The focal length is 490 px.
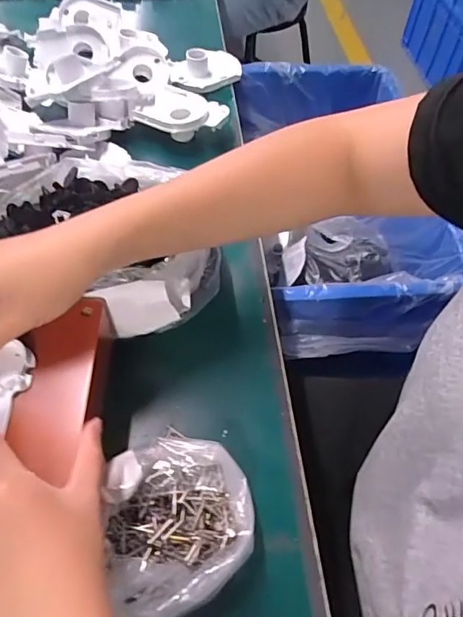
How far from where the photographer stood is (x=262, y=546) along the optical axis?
0.326 meters

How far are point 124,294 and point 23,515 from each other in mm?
160

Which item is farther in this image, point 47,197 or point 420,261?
point 420,261

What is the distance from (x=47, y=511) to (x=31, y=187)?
27.8 centimetres

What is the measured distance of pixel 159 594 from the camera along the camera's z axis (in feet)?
0.937

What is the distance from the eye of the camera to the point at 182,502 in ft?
1.056

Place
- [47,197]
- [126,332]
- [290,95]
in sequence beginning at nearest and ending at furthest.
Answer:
1. [126,332]
2. [47,197]
3. [290,95]

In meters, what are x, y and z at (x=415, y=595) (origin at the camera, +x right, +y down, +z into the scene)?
(0.100, 0.156, 0.275)

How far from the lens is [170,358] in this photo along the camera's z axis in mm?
437

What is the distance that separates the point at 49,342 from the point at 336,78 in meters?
0.817

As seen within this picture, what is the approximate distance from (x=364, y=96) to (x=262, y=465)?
855 mm

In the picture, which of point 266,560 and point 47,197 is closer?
point 266,560

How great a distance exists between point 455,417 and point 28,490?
22.0cm

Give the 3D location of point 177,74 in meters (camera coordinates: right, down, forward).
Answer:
(-0.067, -0.289, 0.581)

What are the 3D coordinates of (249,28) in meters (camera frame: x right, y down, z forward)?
(0.043, -0.712, 1.193)

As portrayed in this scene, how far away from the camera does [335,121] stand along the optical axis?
1.139 ft

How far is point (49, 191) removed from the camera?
0.408 meters

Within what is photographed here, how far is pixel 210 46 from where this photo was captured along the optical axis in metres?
0.801

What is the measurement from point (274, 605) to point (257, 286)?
243 mm

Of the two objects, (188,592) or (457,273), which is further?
(457,273)

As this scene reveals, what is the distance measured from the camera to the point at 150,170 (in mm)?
422

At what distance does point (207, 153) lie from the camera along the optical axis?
0.549 meters

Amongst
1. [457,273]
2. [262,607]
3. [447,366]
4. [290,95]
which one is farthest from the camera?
[290,95]
